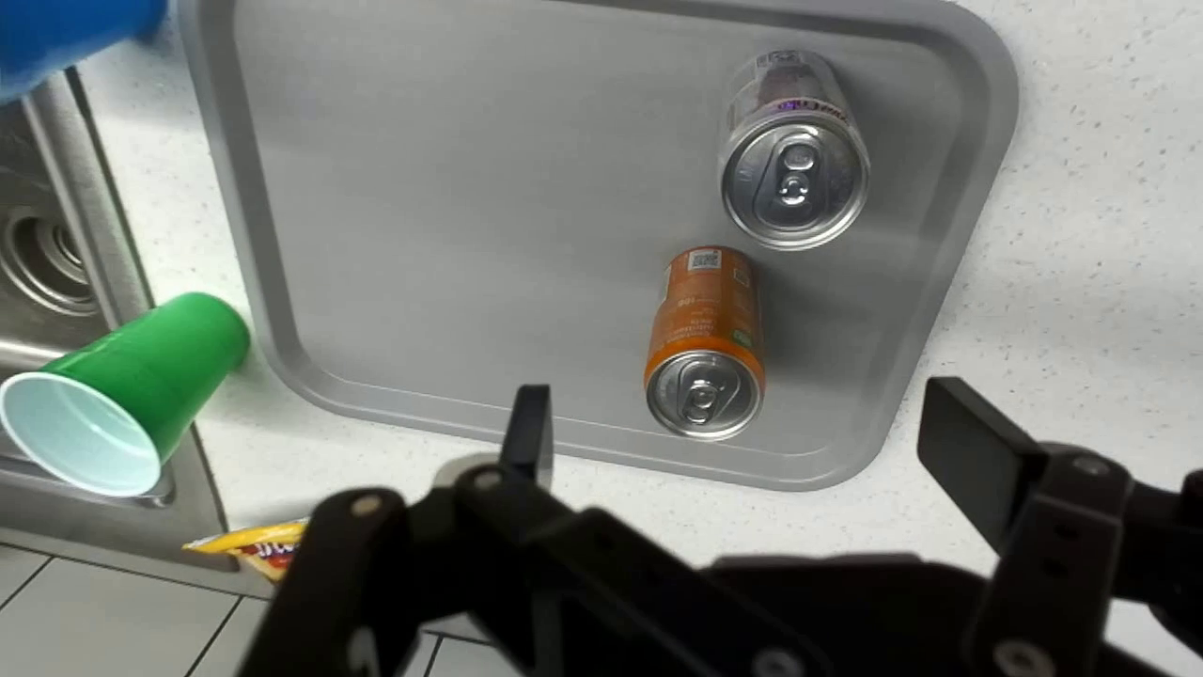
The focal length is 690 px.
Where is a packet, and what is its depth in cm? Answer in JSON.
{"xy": [258, 544], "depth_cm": 59.0}
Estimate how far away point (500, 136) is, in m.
0.372
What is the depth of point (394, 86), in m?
0.366
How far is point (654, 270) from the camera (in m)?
0.402
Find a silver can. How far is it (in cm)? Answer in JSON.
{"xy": [795, 155], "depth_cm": 24.9}
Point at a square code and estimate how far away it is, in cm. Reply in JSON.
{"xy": [704, 259], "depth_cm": 37.3}
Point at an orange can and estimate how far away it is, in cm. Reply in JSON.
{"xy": [705, 330], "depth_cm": 31.4}
